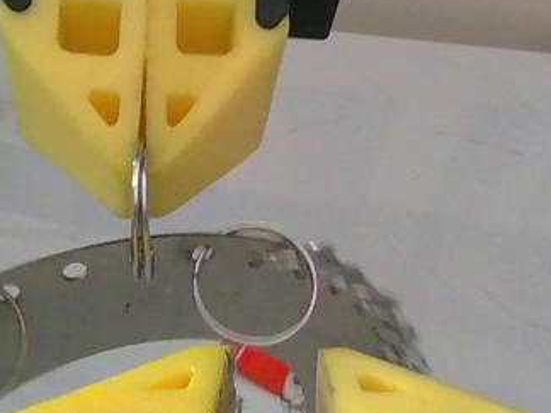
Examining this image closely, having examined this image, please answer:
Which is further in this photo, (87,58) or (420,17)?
(420,17)

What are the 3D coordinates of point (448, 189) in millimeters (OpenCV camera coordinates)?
(140, -14, 544)

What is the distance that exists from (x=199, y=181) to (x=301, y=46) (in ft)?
1.920

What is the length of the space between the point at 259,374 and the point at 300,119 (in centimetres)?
26.4

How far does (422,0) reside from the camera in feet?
2.571

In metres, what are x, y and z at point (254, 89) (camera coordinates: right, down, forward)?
(-0.004, -0.021, 0.115)

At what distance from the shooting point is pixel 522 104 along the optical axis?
2.215 ft

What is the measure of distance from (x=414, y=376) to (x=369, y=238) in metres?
0.402

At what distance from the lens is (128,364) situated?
371 mm

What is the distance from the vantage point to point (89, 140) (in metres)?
0.106

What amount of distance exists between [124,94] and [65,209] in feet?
1.176

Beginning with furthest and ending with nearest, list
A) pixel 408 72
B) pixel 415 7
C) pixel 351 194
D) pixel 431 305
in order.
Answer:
pixel 415 7 → pixel 408 72 → pixel 351 194 → pixel 431 305

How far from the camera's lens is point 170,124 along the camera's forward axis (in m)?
0.111

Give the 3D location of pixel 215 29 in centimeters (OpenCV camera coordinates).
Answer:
(-1.1, -3.1, 11.6)

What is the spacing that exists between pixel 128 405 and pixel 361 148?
502 mm

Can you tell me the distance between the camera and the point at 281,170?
522 mm

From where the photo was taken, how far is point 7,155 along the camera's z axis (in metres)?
0.473

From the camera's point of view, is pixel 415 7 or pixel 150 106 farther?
pixel 415 7

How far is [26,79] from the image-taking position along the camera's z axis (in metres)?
0.109

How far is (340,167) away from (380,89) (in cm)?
14.4

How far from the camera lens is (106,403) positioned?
0.249ft

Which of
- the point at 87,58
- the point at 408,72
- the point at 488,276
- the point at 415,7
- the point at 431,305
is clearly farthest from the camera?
the point at 415,7

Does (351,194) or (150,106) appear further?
(351,194)
